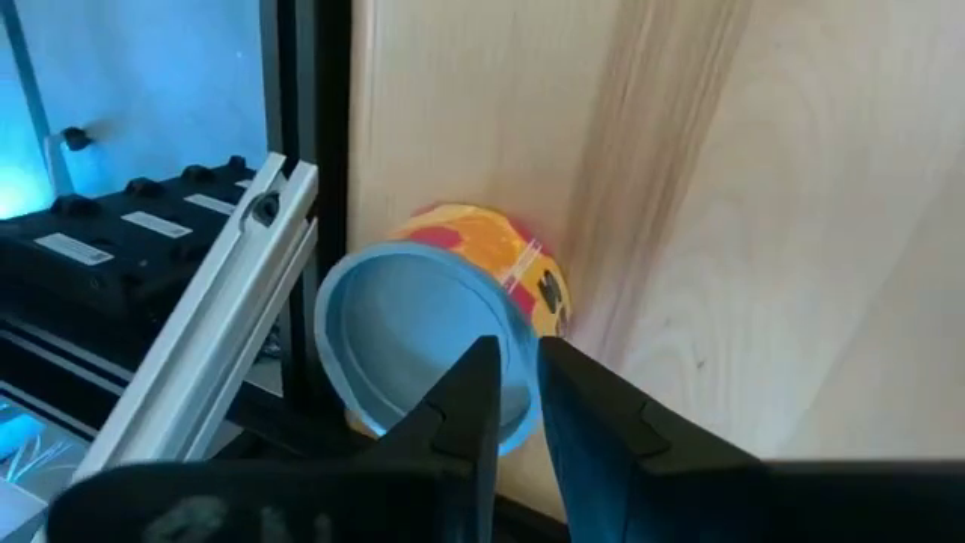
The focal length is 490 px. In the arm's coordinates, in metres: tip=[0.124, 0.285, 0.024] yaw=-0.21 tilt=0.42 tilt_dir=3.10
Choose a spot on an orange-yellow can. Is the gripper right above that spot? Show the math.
Orange-yellow can: at (451, 326)
Where the gripper would land: (532, 345)
Error right in the image ≈ -0.024 m
Error up in the image ≈ -0.004 m
Image right, in the arm's axes = (cos(yaw), sin(yaw)) = (cos(-0.21), sin(-0.21)) = (0.978, -0.208)
Image up, in the arm's axes = (-sin(yaw), cos(yaw)) = (0.208, 0.978)
Move = error right × image right + error up × image up = -0.024 × (0.978, -0.208) + (-0.004) × (0.208, 0.978) = (-0.024, 0.001) m
Target = tip + move = (0.124, 0.285) + (-0.024, 0.001) = (0.100, 0.286) m
Distance to move = √((-0.024)² + 0.001²) = 0.024 m
Lined up (within 0.02 m)? 0.024 ≥ 0.02, so no
